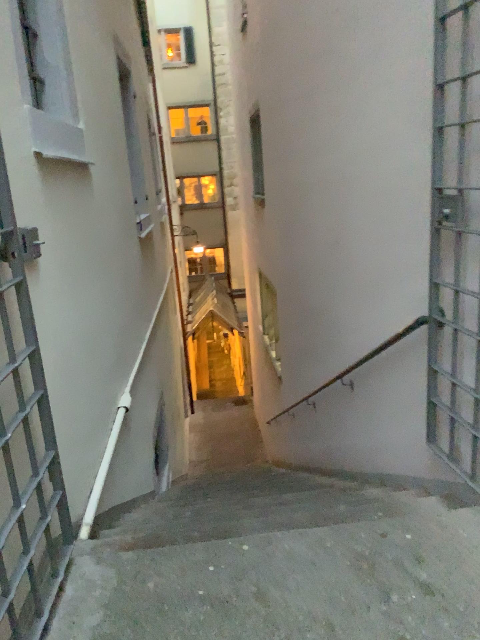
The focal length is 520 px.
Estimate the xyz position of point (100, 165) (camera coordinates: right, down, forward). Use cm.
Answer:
(-92, -98, 347)

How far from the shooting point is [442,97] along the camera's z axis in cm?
203

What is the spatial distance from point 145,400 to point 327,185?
89.3 inches

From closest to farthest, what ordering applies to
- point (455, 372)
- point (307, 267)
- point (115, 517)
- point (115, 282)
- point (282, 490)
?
point (455, 372), point (115, 517), point (282, 490), point (115, 282), point (307, 267)

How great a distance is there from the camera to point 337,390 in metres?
4.27

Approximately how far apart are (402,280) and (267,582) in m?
1.61

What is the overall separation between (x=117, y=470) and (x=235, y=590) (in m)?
2.22

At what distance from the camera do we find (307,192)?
14.4 feet

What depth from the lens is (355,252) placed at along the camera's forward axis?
343cm

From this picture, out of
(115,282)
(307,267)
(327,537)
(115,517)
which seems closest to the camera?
(327,537)

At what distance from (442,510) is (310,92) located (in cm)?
318

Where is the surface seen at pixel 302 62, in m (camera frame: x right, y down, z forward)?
(0.50, -1.97, 4.12)

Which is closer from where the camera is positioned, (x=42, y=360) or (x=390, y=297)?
(x=42, y=360)

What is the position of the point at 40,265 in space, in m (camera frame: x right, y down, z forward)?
(-0.78, -0.19, 2.05)

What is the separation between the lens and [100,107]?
3.66 m

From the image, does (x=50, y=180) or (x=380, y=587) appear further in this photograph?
(x=50, y=180)

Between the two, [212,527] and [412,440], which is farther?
[412,440]

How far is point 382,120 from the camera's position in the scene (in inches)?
107

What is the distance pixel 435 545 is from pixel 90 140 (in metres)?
2.90

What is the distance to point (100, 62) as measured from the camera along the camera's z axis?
12.4 feet

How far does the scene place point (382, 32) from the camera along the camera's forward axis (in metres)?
2.59

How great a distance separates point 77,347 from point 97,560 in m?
1.03

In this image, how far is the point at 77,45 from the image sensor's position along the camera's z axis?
3.24 meters
